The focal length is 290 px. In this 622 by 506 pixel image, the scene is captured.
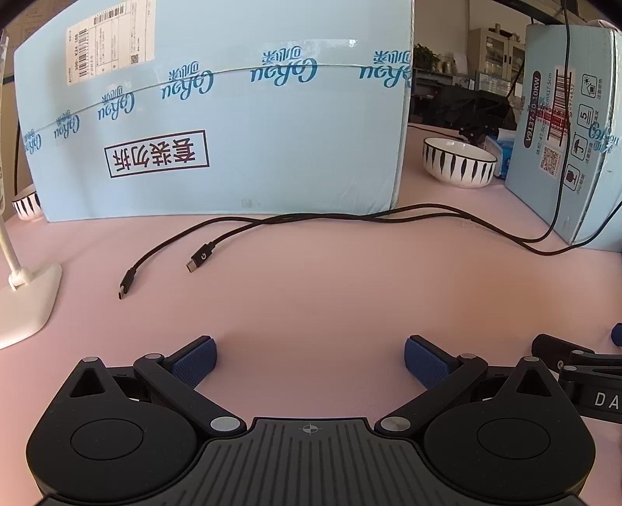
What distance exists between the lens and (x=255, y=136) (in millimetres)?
223

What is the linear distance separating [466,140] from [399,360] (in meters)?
0.670

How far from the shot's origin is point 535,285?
0.617ft

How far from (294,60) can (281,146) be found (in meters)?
0.075

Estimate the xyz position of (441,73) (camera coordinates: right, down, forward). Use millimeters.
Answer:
(1530, -2312, 2618)

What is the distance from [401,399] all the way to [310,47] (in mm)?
239

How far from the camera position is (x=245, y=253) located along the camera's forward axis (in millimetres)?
218

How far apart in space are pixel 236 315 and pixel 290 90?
17.2 cm

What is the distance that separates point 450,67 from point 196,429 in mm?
3981

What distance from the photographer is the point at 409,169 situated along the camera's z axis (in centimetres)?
38.1

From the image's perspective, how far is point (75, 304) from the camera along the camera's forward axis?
16.7cm

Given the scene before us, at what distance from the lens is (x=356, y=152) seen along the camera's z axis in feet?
0.737

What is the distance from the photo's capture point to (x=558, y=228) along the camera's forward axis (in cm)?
25.3

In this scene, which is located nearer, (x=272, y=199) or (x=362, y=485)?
(x=362, y=485)

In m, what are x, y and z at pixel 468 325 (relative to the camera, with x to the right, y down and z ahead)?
(0.098, 0.035, 0.160)

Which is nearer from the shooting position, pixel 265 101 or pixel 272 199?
pixel 265 101

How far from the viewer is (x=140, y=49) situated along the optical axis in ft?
0.549

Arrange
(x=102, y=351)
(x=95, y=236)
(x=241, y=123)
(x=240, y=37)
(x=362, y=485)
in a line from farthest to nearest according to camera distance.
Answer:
(x=95, y=236) > (x=241, y=123) > (x=240, y=37) > (x=102, y=351) > (x=362, y=485)

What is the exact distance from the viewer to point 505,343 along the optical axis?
0.481 feet

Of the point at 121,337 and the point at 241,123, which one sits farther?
the point at 241,123

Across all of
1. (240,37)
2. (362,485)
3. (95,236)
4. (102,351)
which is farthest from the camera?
(95,236)

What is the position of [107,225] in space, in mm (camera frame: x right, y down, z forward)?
(-227, -49, 263)

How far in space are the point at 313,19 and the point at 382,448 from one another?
24.9 centimetres
